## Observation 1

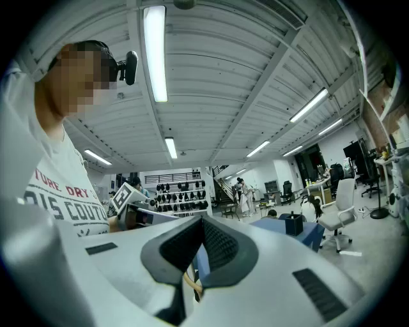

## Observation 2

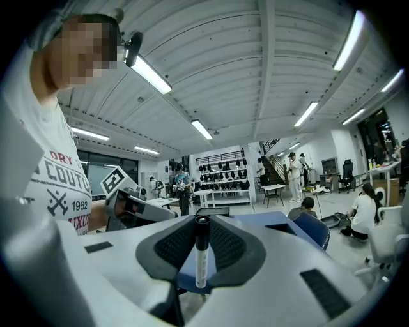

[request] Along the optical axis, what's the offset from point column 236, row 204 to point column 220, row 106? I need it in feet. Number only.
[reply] -4.7
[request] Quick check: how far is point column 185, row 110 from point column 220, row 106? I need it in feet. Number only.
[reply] 2.9
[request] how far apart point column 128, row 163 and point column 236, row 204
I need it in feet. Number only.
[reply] 17.3
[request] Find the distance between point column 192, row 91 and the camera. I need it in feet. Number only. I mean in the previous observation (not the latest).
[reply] 4.7
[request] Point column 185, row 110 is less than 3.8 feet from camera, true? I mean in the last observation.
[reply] No.
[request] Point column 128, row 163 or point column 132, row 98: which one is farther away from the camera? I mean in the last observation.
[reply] point column 128, row 163
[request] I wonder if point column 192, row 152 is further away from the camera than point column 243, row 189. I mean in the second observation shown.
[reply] Yes.
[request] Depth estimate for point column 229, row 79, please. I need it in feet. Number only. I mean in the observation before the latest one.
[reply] 4.2
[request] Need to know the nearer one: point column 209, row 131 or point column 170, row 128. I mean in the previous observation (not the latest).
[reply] point column 170, row 128
